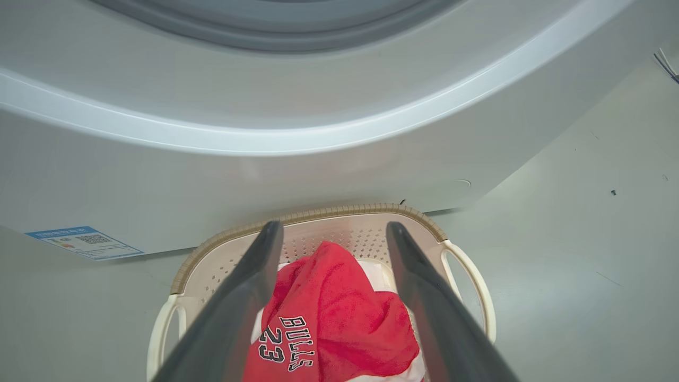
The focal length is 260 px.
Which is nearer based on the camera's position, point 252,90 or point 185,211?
point 252,90

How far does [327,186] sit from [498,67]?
0.182 m

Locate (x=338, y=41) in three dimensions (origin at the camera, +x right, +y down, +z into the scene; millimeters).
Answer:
(0, -88, 153)

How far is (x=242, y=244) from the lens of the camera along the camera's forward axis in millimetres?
270

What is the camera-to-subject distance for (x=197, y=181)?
0.217 m

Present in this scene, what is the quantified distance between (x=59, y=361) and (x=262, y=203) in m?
0.323

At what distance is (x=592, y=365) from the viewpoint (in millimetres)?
352

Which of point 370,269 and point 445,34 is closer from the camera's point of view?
point 445,34

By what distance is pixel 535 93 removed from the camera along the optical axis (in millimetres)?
208

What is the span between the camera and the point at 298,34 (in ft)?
0.480

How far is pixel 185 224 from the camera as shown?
11.16 inches

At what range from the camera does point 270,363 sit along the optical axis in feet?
0.757

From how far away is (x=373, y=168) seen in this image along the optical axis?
0.864ft

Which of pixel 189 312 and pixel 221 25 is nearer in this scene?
pixel 221 25

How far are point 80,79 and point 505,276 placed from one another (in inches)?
21.06

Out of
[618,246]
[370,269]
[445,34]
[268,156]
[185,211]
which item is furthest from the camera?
[618,246]

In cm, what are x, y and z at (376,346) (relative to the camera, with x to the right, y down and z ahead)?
(3.6, 15.1, 24.2)

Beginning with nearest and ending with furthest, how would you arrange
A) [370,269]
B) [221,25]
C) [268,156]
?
[221,25] → [268,156] → [370,269]

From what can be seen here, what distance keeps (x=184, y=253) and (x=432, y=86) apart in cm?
38.1

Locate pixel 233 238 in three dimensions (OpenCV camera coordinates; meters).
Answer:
(-0.105, 0.052, 0.257)

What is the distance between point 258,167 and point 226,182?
0.116ft

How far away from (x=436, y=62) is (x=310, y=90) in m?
0.094

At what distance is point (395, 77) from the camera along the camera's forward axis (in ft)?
0.622
